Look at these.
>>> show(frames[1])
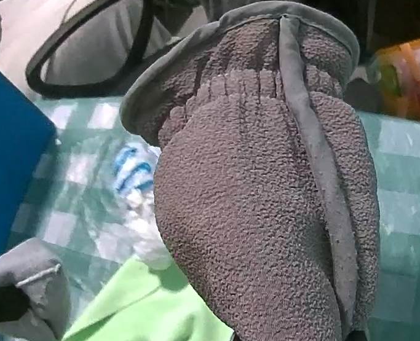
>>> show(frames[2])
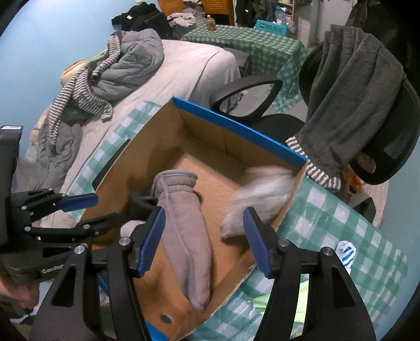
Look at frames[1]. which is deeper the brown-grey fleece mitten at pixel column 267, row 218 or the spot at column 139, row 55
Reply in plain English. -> That would be the spot at column 139, row 55.
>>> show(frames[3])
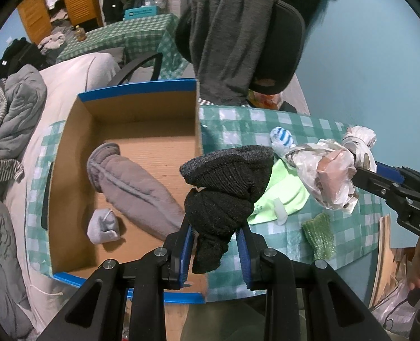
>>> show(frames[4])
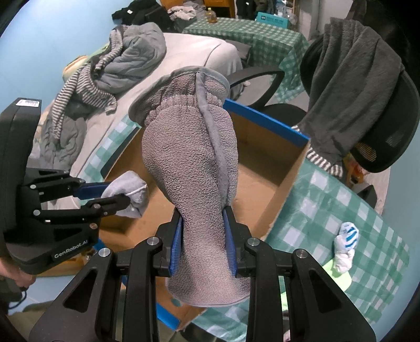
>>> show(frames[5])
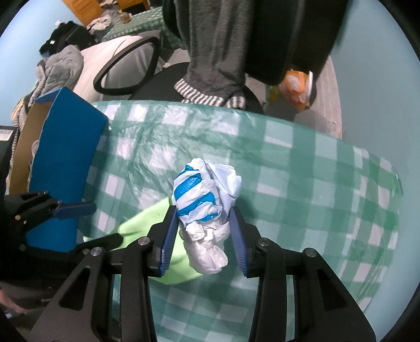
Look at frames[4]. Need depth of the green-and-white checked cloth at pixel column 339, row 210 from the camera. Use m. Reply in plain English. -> Its depth is about 0.223m.
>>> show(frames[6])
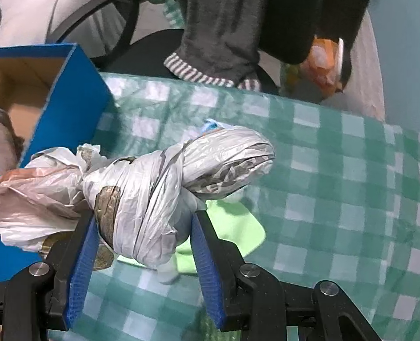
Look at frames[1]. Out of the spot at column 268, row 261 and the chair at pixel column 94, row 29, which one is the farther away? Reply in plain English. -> Probably the chair at pixel column 94, row 29.
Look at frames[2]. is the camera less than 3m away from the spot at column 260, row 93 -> yes
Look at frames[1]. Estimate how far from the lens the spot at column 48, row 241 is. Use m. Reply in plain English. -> The depth is 0.328m.
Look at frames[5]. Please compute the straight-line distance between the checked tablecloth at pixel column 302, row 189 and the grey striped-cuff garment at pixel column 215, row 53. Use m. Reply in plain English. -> Best guess: 0.419m.
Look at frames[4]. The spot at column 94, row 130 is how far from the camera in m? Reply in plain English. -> Roughly 0.833m from the viewpoint.
